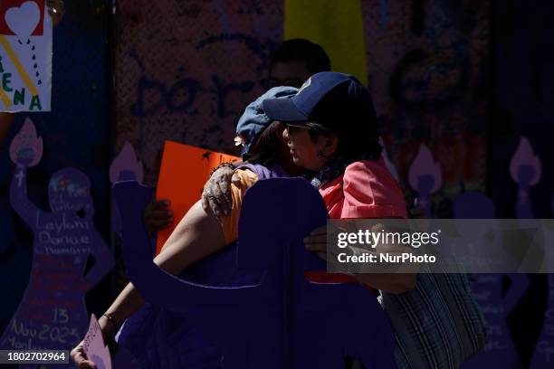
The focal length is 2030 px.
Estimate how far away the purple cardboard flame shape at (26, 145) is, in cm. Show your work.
Opposite edges: (26, 117), (26, 167)
True size: about 27.5 cm
Size in the image = 167 - 117 = 50 px
Depth = focal length * true size / size in the image = 2030 * 27.5 / 50 = 1116.5 cm
